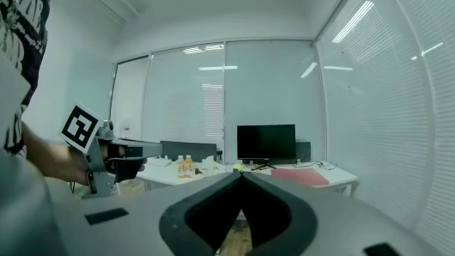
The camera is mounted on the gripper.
Input: Give an estimate of the overall length of the dark monitor near (266, 143).
(A) 24.4 in (B) 14.9 in
Output: (A)
Input: Can you estimate how wide the dark monitor near (266, 143) actually is?
(A) 14.0 in (B) 20.0 in (C) 9.8 in
Output: (A)
Input: Range to the white counter near (344, 179)?
(A) 31.9 in (B) 22.5 in
Output: (A)
